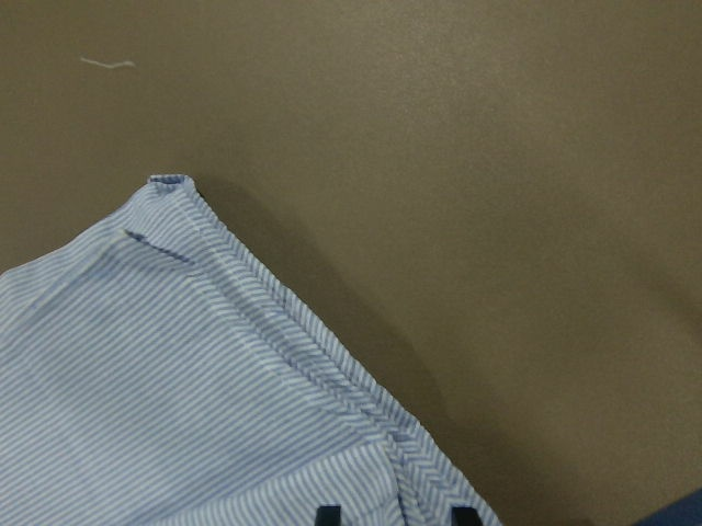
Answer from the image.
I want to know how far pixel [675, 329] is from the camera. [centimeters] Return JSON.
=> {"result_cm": 17}
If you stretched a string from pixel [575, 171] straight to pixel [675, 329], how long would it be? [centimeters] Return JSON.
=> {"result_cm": 6}
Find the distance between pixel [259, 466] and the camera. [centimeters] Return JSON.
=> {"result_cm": 18}
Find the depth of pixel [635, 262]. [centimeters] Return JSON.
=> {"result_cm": 18}
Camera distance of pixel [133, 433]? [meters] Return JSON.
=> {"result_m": 0.19}
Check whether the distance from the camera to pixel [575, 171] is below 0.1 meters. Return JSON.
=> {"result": false}
